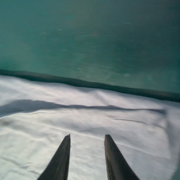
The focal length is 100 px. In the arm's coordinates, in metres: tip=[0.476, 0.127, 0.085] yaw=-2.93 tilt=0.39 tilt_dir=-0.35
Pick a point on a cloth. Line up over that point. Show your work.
Cloth: at (66, 116)
Going straight down, the gripper lands at: (98, 109)
Gap right in the image ≈ -0.056 m
Gap up in the image ≈ -0.022 m
Image right, in the arm's axes = (cos(yaw), sin(yaw)) = (cos(-2.93), sin(-2.93)) = (-0.978, -0.210)
Image up, in the arm's axes = (-sin(yaw), cos(yaw)) = (0.210, -0.978)
Move = gap right · image right + gap up · image up = -0.056 · (-0.978, -0.210) + (-0.022) · (0.210, -0.978) = (0.050, 0.033) m
Goal = tip + move = (0.476, 0.127) + (0.050, 0.033) = (0.526, 0.160) m
Distance to move = √(0.050² + 0.033²) = 0.060 m
Lined up before moving (within 0.02 m)? 0.060 ≥ 0.02, so no
